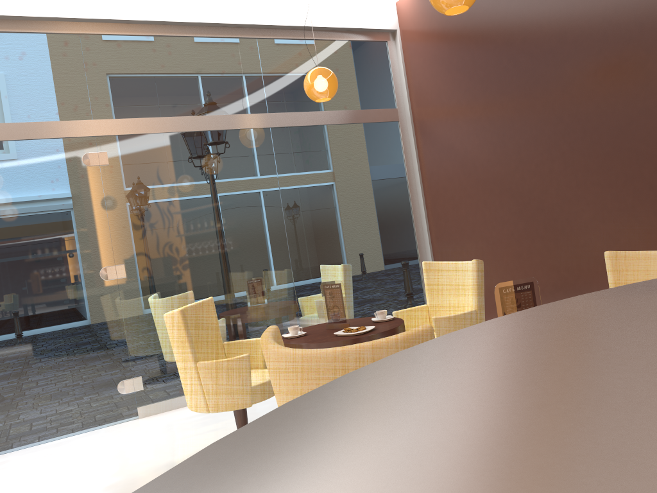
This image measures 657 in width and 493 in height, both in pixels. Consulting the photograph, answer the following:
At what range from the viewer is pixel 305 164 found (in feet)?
19.1

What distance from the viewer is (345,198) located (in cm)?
601

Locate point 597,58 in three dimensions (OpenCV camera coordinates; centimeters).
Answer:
(196, -137, 413)

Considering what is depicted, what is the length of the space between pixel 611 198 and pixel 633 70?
2.97 feet

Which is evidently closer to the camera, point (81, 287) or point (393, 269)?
point (81, 287)

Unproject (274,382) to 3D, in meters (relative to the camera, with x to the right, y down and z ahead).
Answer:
(-0.18, 0.44, 1.86)

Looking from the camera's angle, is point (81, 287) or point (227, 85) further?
point (227, 85)

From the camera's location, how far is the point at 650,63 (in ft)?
12.3

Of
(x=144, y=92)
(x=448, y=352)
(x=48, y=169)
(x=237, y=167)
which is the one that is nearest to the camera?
(x=448, y=352)

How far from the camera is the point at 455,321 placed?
12.7 ft

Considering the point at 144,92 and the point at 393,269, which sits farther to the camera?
the point at 393,269

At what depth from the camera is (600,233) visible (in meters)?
4.34

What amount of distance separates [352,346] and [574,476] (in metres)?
1.22

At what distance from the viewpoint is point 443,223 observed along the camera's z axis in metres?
6.11

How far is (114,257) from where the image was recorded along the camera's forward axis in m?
4.97

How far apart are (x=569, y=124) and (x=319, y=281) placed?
2743mm

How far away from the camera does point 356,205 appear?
6067 millimetres

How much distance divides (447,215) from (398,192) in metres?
0.62

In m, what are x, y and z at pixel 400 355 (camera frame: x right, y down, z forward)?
(0.11, 0.17, 0.90)

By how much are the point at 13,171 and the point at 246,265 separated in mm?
2131

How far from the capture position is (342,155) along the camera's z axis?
6026mm

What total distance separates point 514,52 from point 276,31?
7.74ft

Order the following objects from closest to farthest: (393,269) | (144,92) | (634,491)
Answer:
1. (634,491)
2. (144,92)
3. (393,269)
